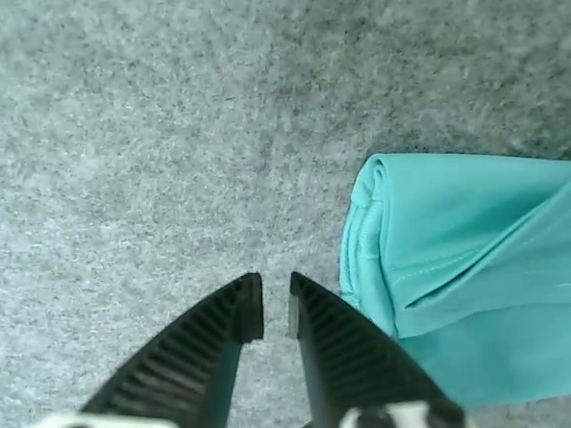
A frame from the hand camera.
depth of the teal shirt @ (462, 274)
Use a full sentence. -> The distance from the camera to the teal shirt @ (462, 274) is 178 millimetres.
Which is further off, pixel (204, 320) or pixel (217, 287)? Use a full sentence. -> Ranking pixel (204, 320) and pixel (217, 287) by depth, the farther comes out as pixel (217, 287).
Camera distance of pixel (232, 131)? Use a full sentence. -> Pixel (232, 131) sits 160 millimetres from the camera.
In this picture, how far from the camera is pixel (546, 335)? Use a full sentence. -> Seen from the camera, pixel (546, 335) lies at a depth of 215 millimetres.
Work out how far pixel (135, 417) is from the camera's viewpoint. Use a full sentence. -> Pixel (135, 417) sits 78 millimetres from the camera.
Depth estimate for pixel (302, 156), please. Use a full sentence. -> Looking through the camera, pixel (302, 156) is about 167 millimetres away.
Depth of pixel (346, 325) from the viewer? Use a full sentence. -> Pixel (346, 325) is at a depth of 108 millimetres.
